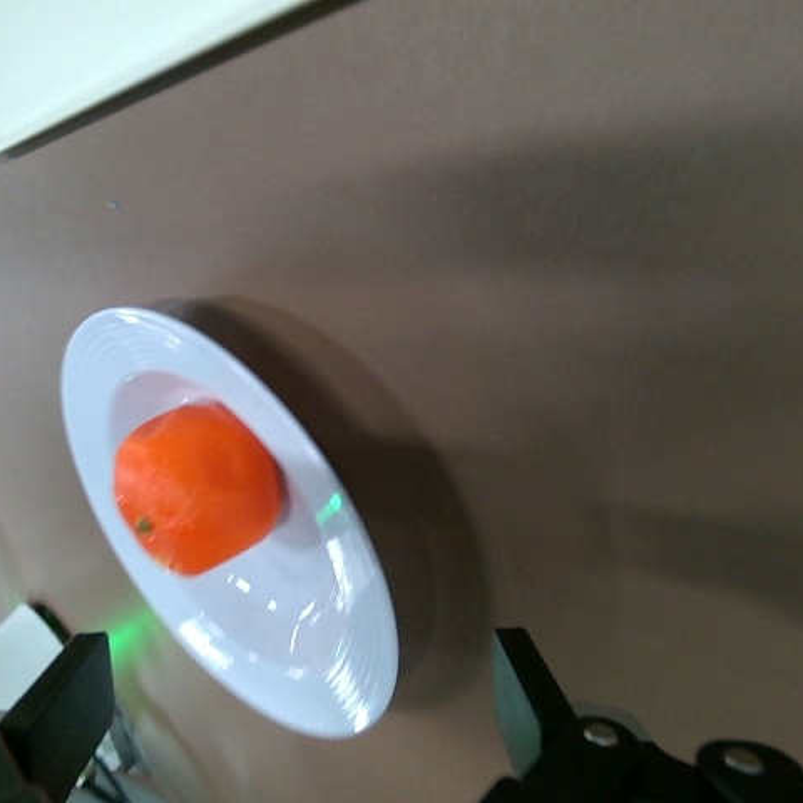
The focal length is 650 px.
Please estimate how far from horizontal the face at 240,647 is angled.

18 degrees

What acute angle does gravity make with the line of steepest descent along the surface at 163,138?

90 degrees

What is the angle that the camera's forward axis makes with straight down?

45 degrees

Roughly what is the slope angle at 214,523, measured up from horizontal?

64 degrees

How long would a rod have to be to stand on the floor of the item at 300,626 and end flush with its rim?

2.2 cm

